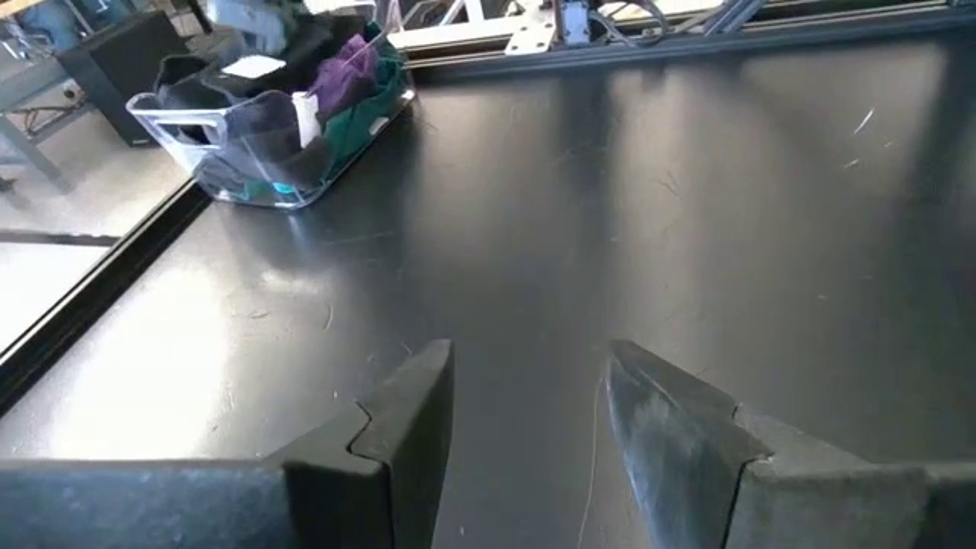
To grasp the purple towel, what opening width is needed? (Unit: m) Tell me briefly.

The purple towel has a width of 0.043 m.

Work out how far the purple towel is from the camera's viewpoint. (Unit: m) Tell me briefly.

Along the camera's viewing axis, the purple towel is 0.429 m out.

